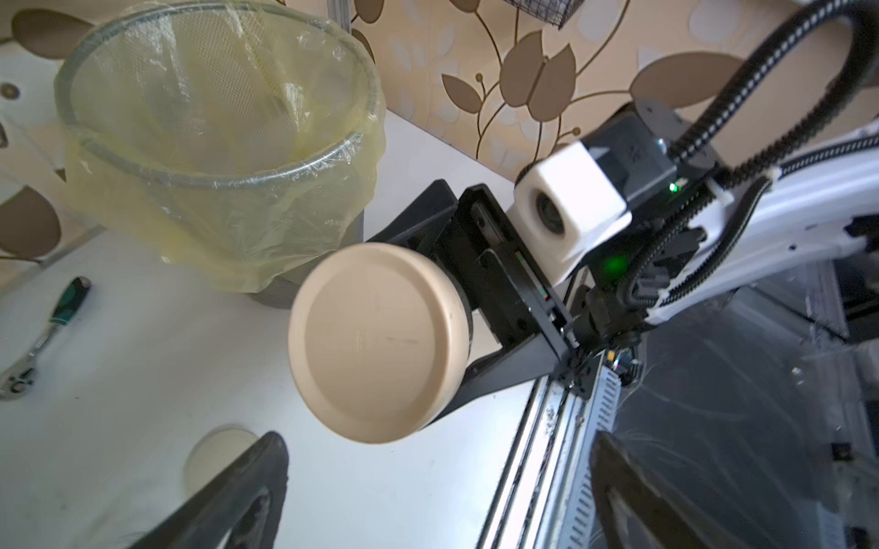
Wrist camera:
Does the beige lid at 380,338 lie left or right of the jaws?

Left

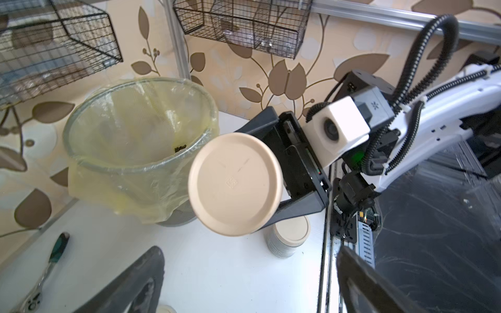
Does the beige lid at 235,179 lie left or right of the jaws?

Left

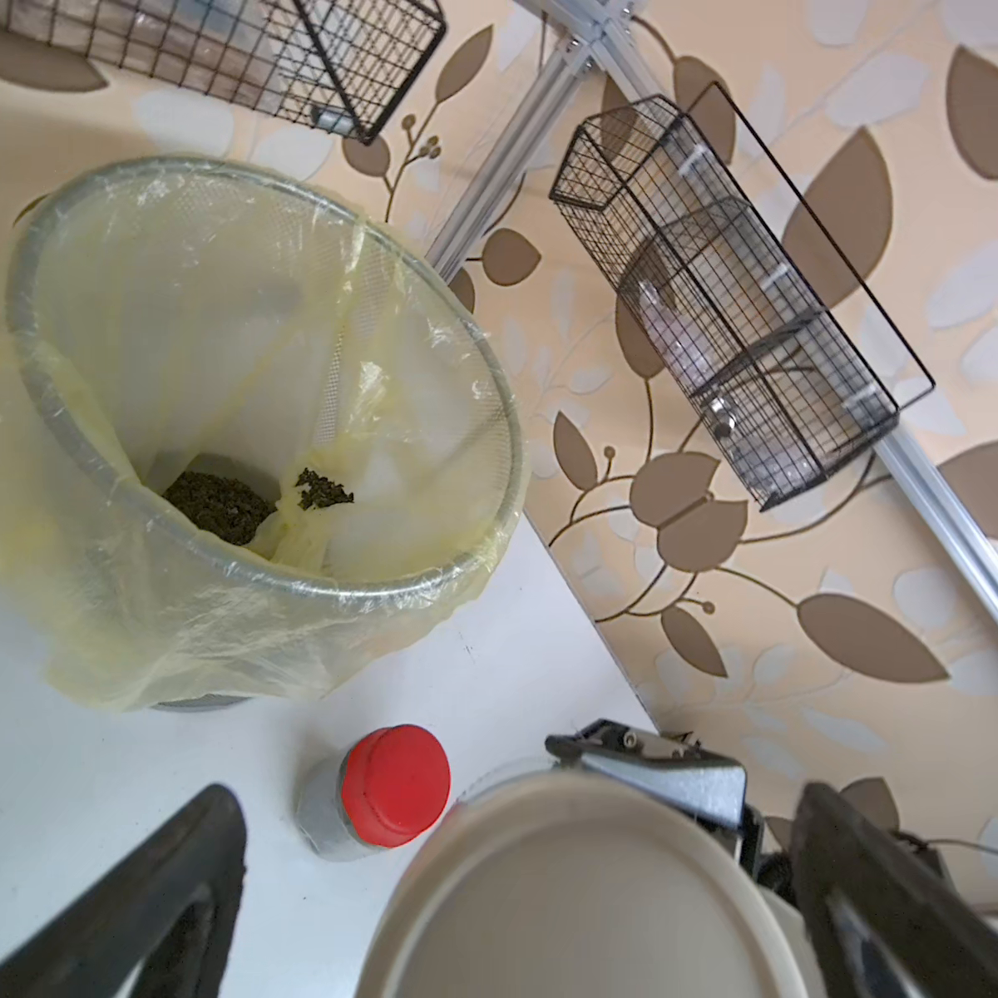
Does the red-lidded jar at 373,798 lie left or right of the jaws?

Left

